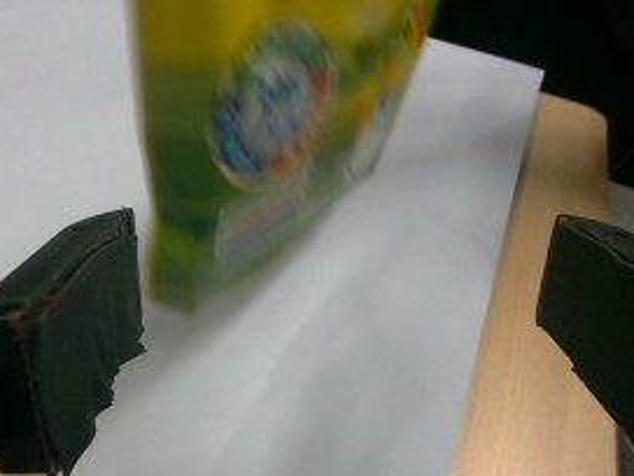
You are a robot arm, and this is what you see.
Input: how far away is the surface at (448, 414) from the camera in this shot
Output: 0.22 m.
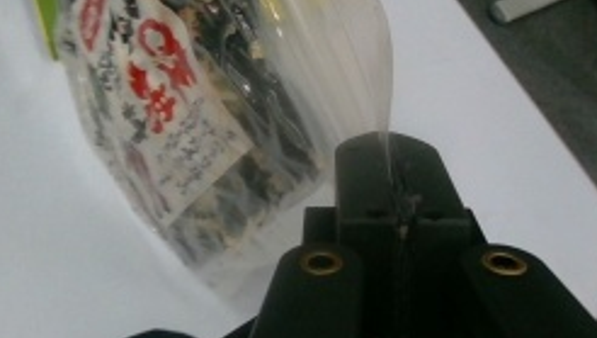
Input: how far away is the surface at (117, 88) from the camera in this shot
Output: 0.21 m.
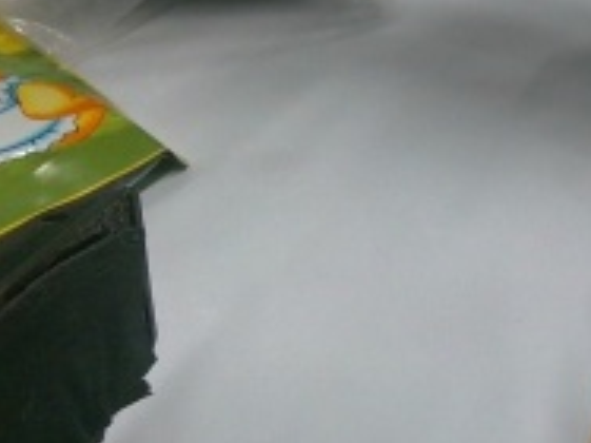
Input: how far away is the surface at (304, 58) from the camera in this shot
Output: 0.29 m.
